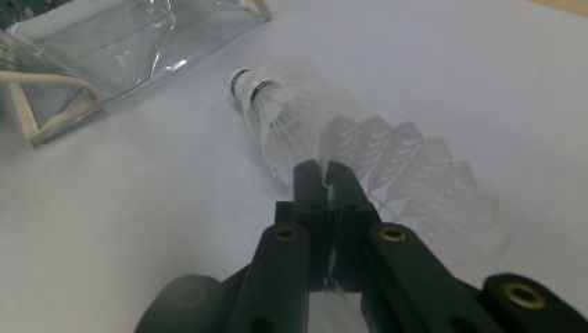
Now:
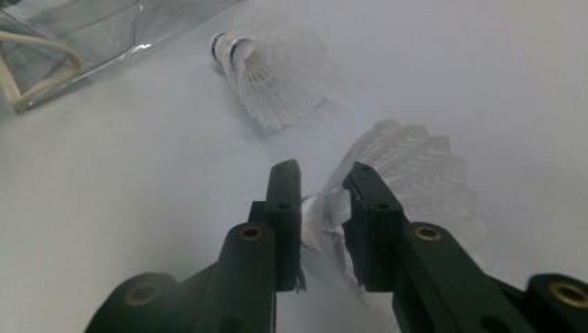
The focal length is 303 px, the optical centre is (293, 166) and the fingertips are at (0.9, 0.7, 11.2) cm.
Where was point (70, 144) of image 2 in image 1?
[86, 187]
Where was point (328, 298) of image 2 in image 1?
out of view
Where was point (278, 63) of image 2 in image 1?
[301, 107]
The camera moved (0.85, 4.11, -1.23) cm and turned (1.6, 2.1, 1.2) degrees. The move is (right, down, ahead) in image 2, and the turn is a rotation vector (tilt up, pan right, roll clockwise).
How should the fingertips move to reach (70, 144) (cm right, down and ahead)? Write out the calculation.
Same point in image 1: (86, 187)
Lens distortion: small
Without the rotation = (86, 187) rotated by (-1.6, -2.1, -1.2) degrees = (69, 201)
Parallax in y = 201 - 144 = 57 px
Pixels from centre = 201 - 166 = 35 px
Depth = (focal length · move down - pixels from centre · move ahead) / parallax = (303 · 4.11 - 35 · (-1.23)) / 57 = (1245.33 - (-43.05)) / 57 = 1288.38 / 57 = 22.6 cm
Right of the camera ≈ -16.9 cm
Down from the camera ≈ -1.6 cm
Offset = (right, down, depth) - fingertips = (-16.9, -1.6, 22.6) - (0.9, 0.7, 11.2) = (-17.8, -2.3, 11.4) cm
If I closed now, would that point be between the fingertips? no
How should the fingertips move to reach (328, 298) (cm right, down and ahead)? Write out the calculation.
Same point in image 1: out of view, so can't triangulate
Estimated depth ≈ 13.7 cm
Right of the camera = (x - centre x) · depth / focal length = (328 - 293) · 13.7 / 303 = 1.6 cm
Down from the camera = (y - centre y) · depth / focal length = (298 - 166) · 13.7 / 303 = 6.0 cm
Offset = (right, down, depth) - fingertips = (1.6, 6.0, 13.7) - (0.9, 0.7, 11.2) = (0.7, 5.3, 2.5) cm
If I closed now, would that point be between the fingertips? no
